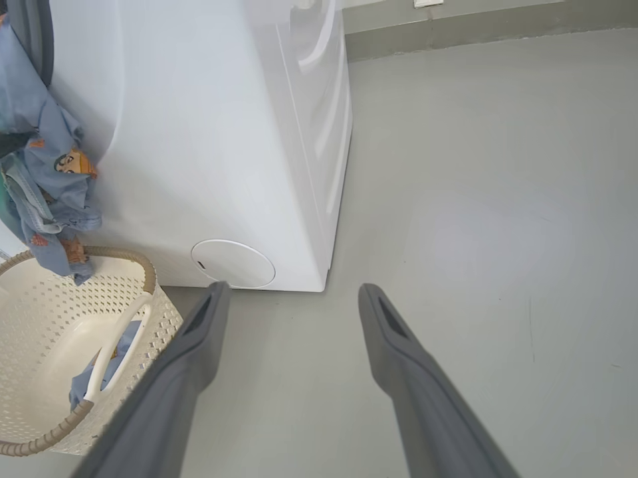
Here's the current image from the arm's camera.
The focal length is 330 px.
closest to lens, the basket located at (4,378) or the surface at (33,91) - The surface at (33,91).
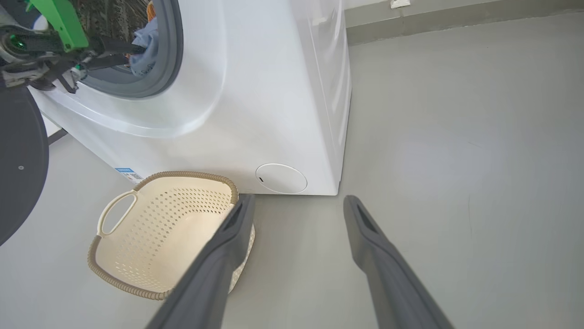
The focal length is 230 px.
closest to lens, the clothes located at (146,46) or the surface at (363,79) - The clothes located at (146,46).
